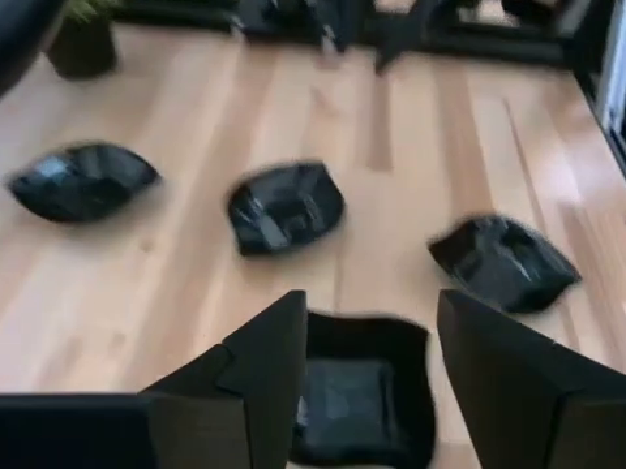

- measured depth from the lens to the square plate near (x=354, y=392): 10.4 inches
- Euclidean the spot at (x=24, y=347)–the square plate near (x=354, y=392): 8.5 inches
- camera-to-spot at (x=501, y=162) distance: 16.0 inches
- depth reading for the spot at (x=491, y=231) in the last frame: 12.3 inches
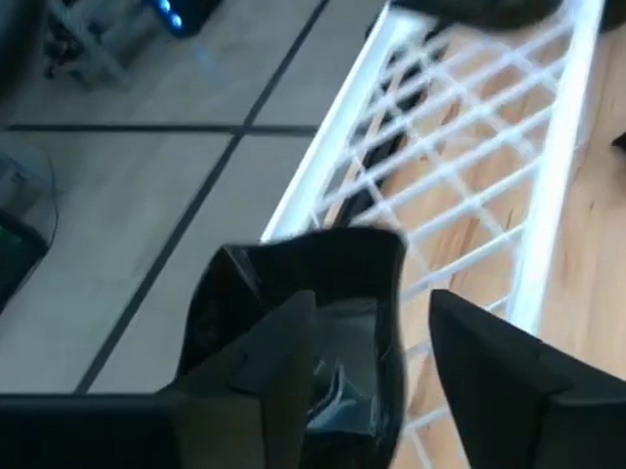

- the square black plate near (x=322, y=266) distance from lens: 6.6 inches
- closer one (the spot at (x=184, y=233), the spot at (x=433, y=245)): the spot at (x=433, y=245)
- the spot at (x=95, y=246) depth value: 85.2 inches
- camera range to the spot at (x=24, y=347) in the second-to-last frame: 11.1 inches
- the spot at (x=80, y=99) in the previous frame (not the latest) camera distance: 17.5 inches
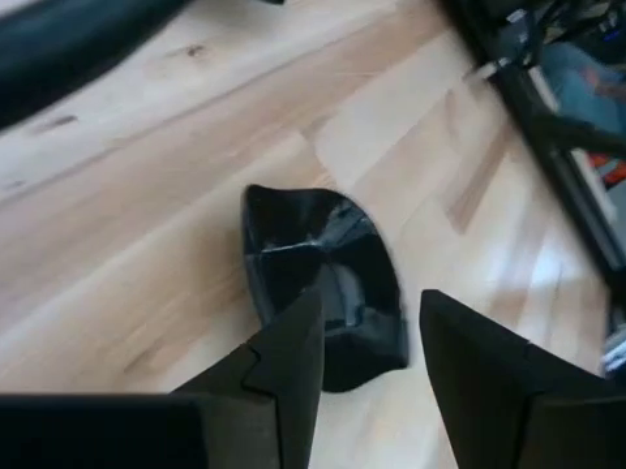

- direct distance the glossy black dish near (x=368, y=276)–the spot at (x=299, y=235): 1.6 inches
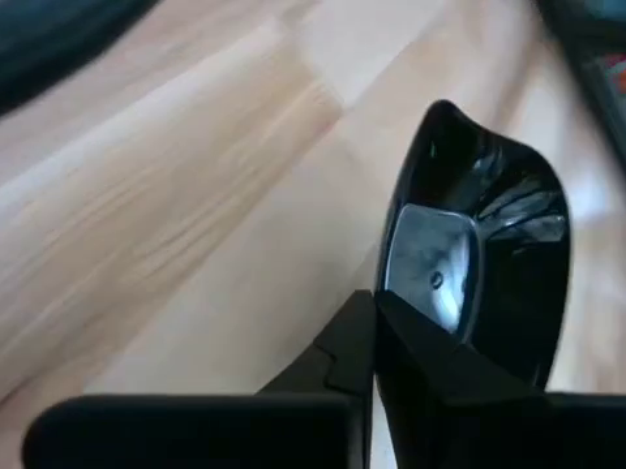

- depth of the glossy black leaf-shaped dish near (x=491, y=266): 5.4 inches
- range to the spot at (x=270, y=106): 6.0 inches
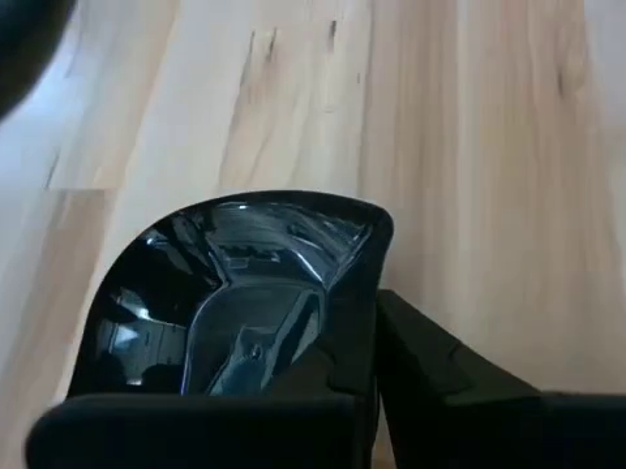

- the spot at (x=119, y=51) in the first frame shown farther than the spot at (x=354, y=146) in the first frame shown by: 3.5 inches
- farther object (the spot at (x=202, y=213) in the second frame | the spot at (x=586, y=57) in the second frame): the spot at (x=202, y=213) in the second frame
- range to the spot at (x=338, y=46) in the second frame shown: 88.0 inches
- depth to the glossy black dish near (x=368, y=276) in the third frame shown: 8.1 inches
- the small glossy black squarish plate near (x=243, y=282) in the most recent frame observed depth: 5.2 inches
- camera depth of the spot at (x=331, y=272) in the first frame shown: 12.7 inches
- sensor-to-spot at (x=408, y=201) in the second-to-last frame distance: 4.8 inches
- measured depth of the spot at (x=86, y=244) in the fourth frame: 4.1 inches
